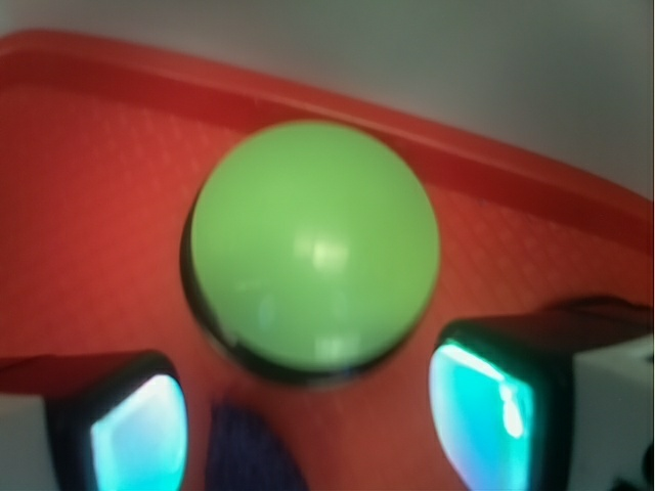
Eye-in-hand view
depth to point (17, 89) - 132 millimetres
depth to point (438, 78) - 119 millimetres
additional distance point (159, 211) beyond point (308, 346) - 39 millimetres
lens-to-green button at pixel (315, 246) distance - 89 millimetres
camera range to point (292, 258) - 89 millimetres
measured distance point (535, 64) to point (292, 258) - 104 millimetres
